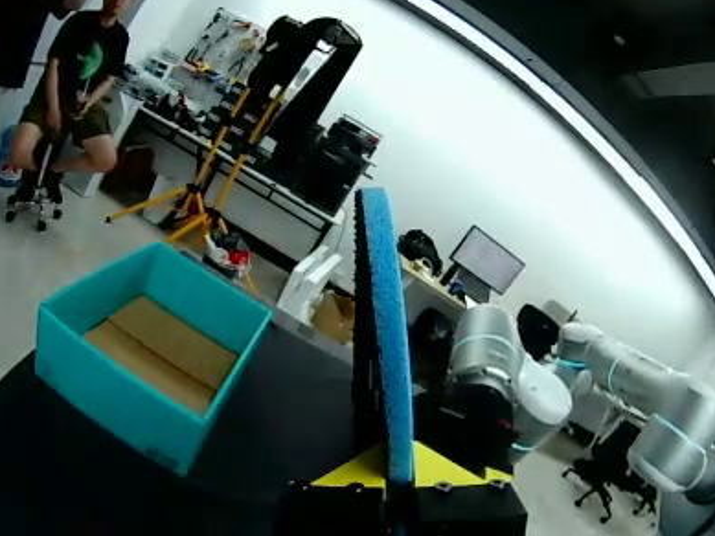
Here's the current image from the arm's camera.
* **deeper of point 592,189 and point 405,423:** Point 592,189.
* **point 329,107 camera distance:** 3.00 m.
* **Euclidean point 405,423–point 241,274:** 2.43 m.
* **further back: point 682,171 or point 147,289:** Point 682,171.
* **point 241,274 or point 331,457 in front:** Point 331,457.
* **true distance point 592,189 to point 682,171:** 0.95 m.
